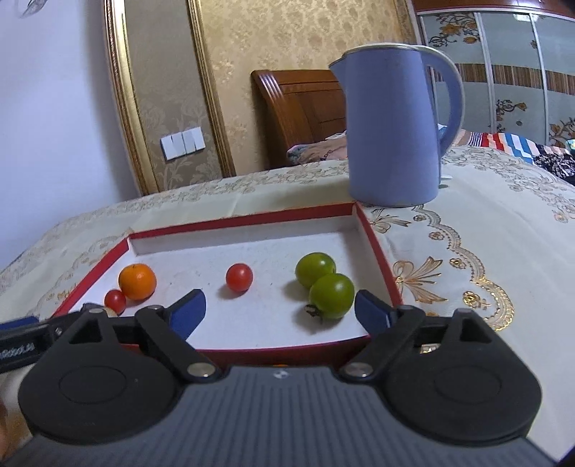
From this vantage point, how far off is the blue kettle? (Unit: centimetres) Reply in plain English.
Depth: 31.8 cm.
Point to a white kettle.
I don't see any white kettle in this image.
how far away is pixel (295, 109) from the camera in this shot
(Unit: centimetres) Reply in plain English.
Pixel (295, 109) sits about 121.5 cm away.
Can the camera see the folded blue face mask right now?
no
